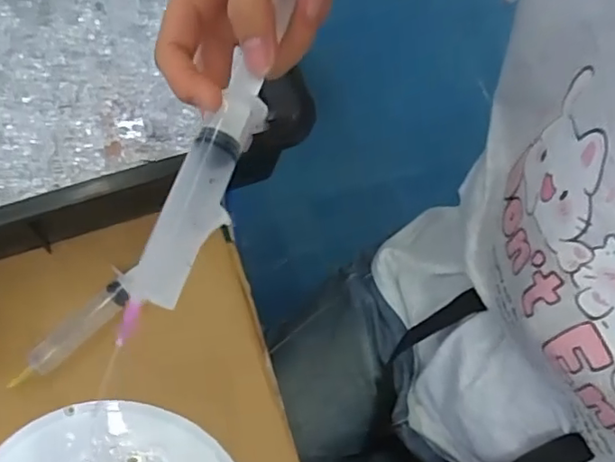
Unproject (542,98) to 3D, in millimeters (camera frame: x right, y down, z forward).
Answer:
(129, -71, 372)

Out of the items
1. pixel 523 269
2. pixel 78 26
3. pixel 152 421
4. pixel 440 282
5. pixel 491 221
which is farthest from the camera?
pixel 440 282

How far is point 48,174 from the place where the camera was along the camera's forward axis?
436 mm

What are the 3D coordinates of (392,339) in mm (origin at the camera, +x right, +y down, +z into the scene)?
(76, 106, 552)

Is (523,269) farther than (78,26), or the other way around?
(78,26)

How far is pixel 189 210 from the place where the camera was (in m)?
0.24

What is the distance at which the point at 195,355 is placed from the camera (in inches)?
15.99

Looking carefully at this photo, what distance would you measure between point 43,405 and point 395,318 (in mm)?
326

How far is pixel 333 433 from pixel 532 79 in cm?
33.6

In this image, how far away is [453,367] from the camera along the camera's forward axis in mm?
493

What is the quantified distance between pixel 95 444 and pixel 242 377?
198 mm

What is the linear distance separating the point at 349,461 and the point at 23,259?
0.36 m

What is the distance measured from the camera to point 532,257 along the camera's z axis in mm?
357

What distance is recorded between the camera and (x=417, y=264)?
1.777 ft

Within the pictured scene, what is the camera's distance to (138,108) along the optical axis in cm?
45.0

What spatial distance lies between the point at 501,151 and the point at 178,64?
0.809 ft

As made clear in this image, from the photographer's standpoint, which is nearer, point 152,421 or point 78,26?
point 152,421

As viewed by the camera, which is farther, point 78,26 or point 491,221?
point 78,26

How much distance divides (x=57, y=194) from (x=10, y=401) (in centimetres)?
15.5

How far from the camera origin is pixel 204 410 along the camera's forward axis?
402 millimetres

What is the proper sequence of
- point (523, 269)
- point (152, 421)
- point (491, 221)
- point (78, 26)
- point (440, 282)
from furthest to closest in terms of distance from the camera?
1. point (440, 282)
2. point (78, 26)
3. point (491, 221)
4. point (523, 269)
5. point (152, 421)

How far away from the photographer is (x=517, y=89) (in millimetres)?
391

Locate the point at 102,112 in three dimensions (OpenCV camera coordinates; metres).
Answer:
(-0.168, -0.094, 0.460)
